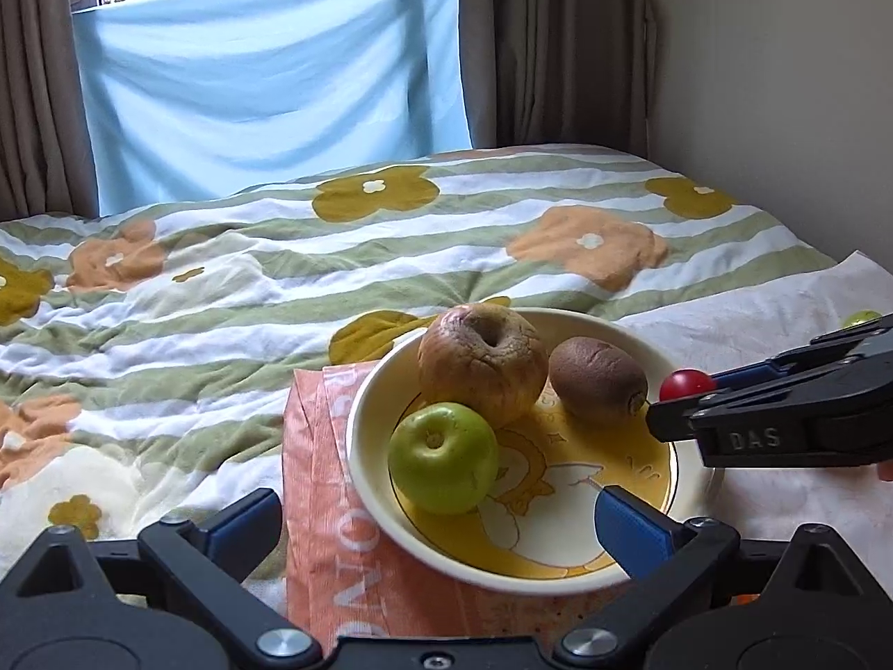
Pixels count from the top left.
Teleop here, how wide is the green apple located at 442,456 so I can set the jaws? 2.0 in
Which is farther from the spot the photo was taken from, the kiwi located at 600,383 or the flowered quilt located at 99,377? the flowered quilt
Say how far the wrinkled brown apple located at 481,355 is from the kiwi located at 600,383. 2.8 in
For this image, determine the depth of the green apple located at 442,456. 9.0 in
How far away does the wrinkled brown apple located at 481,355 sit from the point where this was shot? 10.1 in
